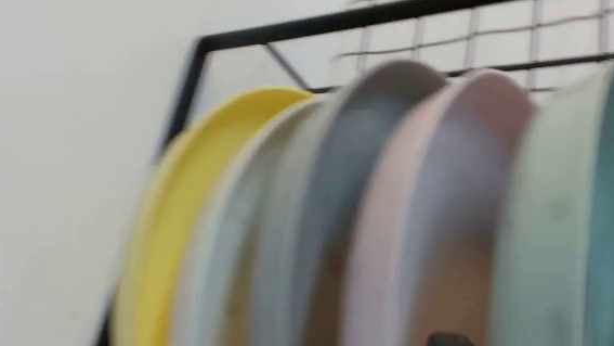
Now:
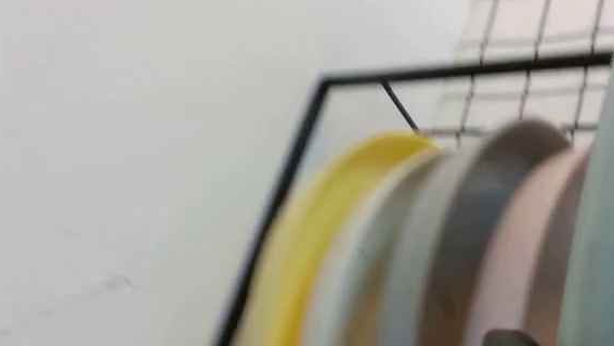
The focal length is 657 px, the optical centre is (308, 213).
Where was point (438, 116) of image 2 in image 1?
[332, 78]
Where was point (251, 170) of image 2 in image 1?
[126, 144]
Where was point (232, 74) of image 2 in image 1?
[93, 39]
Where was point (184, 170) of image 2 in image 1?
[44, 147]
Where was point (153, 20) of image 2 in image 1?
out of view
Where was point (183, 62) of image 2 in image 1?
[32, 27]
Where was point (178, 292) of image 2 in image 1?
[50, 281]
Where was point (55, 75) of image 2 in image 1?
out of view
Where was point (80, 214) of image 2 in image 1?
out of view
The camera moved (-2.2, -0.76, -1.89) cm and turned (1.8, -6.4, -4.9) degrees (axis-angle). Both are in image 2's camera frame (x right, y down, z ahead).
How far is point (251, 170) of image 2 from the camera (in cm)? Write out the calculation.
Match in image 1: (126, 144)
Lens distortion: small
Corrected for the turn = (126, 144) rotated by (-1.8, 6.4, 4.9) degrees = (209, 154)
Disparity in x = 209 - 251 = -42 px
Pixels from centre = 209 - 308 = -99 px
Depth = (focal length * move right - pixels from centre * move ahead) / disparity = (657 * (-2.2) - (-99) * (-1.89)) / (-42) = (-1445.4 - 187.11) / (-42) = -1632.51 / (-42) = 38.9 cm
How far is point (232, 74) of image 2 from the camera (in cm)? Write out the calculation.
Match in image 1: (93, 39)
Lens distortion: small
Corrected for the turn = (93, 39) rotated by (-1.8, 6.4, 4.9) degrees = (187, 51)
Disparity in x = 187 - 232 = -45 px
Pixels from centre = 187 - 308 = -121 px
Depth = (focal length * move right - pixels from centre * move ahead) / disparity = (657 * (-2.2) - (-121) * (-1.89)) / (-45) = (-1445.4 - 228.69) / (-45) = -1674.09 / (-45) = 37.2 cm
